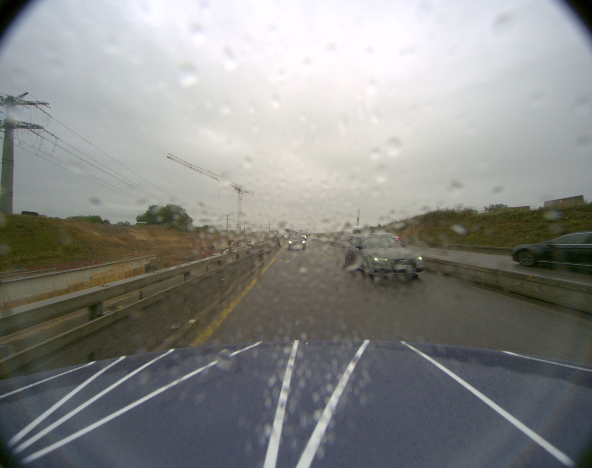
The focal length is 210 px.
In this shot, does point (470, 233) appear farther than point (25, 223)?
No

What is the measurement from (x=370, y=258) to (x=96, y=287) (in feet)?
169

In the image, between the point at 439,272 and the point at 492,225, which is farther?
the point at 492,225

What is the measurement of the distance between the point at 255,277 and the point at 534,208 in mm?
28690

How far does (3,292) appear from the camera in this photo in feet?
87.9

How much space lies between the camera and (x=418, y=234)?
30426 mm

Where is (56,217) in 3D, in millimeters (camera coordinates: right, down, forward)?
(-65165, -4995, 56289)

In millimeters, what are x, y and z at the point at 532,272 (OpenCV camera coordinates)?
(8741, 1342, 7712)

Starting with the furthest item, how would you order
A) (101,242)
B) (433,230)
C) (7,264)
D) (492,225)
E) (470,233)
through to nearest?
1. (101,242)
2. (7,264)
3. (433,230)
4. (470,233)
5. (492,225)

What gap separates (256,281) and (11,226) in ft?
188

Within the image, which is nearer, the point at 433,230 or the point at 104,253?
the point at 433,230

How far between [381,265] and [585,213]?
64.1ft

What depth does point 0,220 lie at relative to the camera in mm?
36507

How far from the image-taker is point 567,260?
6.99m

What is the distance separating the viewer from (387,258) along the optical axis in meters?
7.14

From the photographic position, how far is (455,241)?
21045 millimetres

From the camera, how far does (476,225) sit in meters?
22.2

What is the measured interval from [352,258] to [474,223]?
73.3 feet

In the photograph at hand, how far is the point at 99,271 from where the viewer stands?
39804 millimetres

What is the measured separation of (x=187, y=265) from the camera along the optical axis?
228 feet

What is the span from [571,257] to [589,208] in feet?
46.0

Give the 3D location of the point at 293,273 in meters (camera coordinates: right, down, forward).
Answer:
(-0.14, 1.56, 8.71)

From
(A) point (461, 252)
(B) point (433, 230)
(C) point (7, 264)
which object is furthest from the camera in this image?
(C) point (7, 264)
